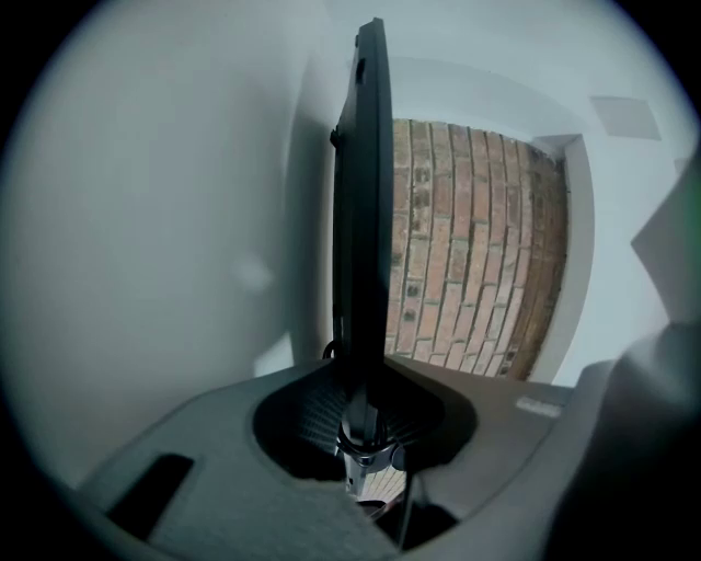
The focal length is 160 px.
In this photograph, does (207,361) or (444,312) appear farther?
(444,312)

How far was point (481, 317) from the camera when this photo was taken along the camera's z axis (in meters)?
0.516

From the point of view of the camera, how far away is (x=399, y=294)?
0.556 meters

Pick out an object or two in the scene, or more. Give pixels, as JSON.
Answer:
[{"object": "keyboard", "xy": [360, 219]}]

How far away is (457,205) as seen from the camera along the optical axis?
0.464 m

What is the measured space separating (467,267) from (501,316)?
0.252 meters

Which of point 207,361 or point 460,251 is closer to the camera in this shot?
point 207,361

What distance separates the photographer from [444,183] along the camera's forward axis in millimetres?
458

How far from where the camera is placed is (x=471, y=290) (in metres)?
0.507

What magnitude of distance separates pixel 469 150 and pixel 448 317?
23.64 inches

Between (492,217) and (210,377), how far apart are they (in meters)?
0.728

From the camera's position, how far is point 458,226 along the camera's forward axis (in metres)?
0.477

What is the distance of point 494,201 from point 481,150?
7.52 inches

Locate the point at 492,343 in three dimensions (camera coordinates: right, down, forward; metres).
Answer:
(0.557, 0.253, 0.525)

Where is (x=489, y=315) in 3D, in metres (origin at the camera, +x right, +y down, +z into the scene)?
(0.506, 0.128, 0.509)

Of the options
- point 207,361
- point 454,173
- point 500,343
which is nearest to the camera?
point 207,361

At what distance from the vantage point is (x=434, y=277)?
523 millimetres

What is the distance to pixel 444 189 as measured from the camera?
0.462 metres
